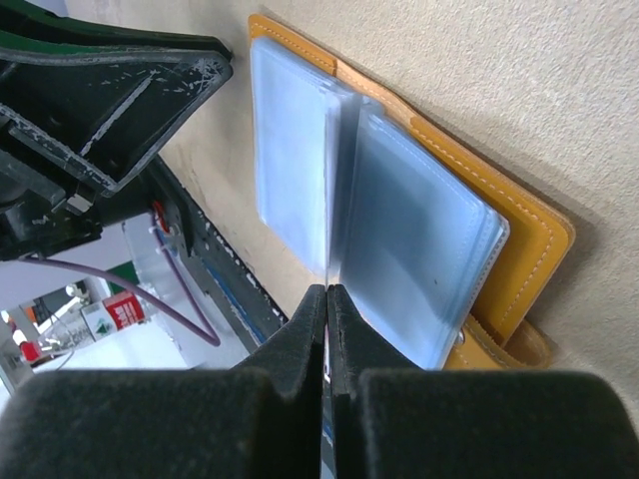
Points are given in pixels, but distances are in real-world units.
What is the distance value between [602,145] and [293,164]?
0.12 metres

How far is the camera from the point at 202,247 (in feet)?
1.39

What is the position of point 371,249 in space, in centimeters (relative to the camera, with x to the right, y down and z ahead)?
(2.0, 0.4, 16.6)

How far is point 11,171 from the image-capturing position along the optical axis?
192 millimetres

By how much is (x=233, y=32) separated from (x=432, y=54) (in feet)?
0.42

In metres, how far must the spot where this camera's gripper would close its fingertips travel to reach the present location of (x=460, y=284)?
0.05

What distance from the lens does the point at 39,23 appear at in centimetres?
19.7

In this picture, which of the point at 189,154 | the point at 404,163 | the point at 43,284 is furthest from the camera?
the point at 43,284

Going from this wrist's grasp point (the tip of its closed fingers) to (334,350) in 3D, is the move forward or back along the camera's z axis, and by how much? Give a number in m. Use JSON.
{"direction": "back", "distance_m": 0.060}

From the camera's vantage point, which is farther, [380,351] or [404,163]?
[404,163]

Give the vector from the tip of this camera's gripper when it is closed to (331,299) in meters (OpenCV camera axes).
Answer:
(0.001, 0.000, -0.025)

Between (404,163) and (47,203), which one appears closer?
(404,163)

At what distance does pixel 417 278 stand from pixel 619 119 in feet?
0.24

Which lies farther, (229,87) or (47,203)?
(47,203)

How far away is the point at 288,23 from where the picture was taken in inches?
6.92

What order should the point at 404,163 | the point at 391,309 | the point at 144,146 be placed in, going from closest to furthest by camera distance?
the point at 404,163
the point at 391,309
the point at 144,146

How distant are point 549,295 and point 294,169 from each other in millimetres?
114

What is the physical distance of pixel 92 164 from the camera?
0.20 meters

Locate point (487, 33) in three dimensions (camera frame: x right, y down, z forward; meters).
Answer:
(0.042, -0.052, 0.108)

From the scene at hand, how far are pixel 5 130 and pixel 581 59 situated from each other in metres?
0.21

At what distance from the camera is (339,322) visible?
0.10 metres

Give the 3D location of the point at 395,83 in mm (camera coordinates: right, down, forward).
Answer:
(25, -50, 140)

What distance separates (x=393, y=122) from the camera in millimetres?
140

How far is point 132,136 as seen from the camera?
0.21 meters

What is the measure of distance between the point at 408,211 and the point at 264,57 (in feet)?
0.30

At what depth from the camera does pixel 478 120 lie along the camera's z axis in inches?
4.72

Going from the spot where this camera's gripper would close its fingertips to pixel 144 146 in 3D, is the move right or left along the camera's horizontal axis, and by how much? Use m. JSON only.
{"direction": "left", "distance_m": 0.089}
